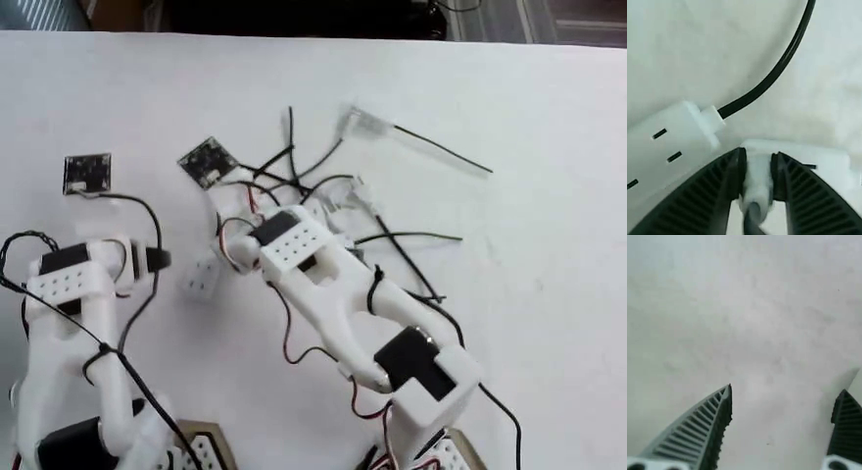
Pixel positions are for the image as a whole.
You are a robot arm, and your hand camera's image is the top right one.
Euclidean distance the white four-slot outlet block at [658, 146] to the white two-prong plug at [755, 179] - 46 mm
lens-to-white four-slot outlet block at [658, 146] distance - 140 mm
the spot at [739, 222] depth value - 156 mm
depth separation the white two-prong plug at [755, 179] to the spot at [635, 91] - 39 mm
